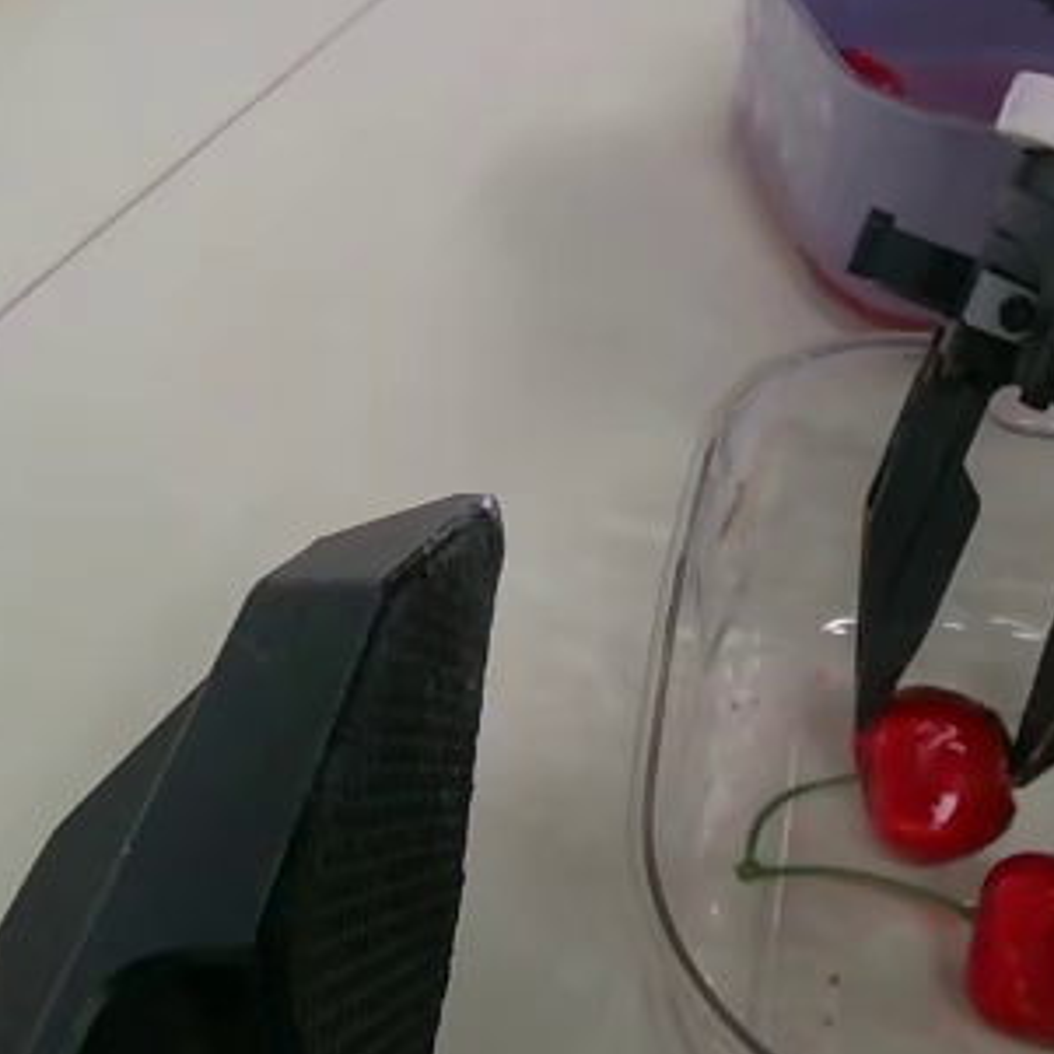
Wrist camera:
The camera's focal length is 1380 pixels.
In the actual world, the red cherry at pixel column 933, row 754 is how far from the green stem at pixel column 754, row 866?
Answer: 39 millimeters
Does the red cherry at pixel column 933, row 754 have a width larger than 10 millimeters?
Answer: yes
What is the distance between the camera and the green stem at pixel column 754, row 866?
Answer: 254 millimeters
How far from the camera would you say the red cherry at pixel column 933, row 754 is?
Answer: 249 millimeters
